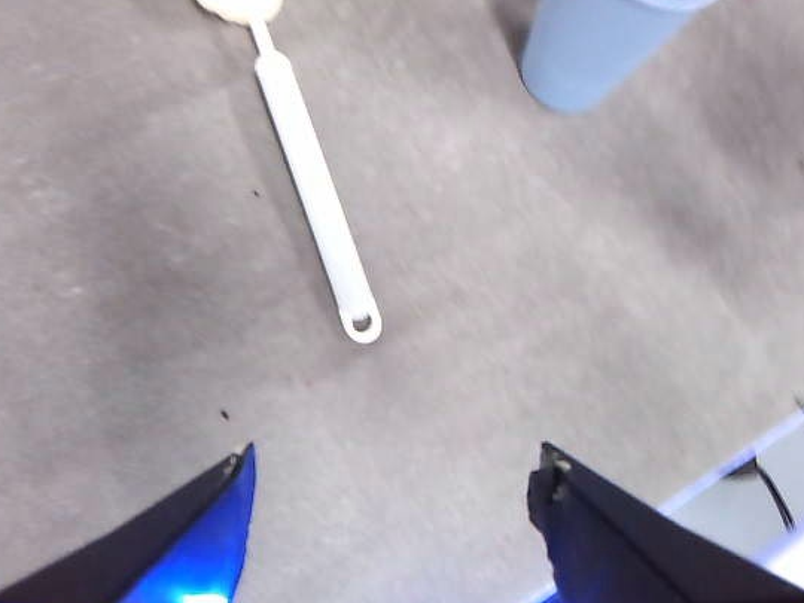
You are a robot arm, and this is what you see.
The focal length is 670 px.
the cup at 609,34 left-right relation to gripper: Right.
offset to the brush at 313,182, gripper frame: 46 millimetres to the left; 19 millimetres up; 261 millimetres forward.
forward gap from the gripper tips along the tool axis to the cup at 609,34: 246 millimetres.
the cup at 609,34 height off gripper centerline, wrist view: 91 millimetres up.
